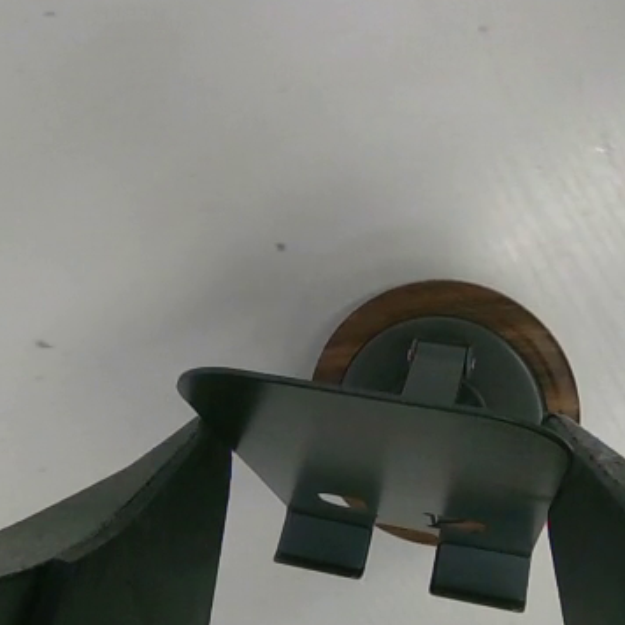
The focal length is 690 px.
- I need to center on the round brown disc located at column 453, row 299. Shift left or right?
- Right
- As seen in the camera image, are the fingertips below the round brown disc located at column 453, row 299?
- Yes
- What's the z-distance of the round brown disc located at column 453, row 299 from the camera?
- 243 mm
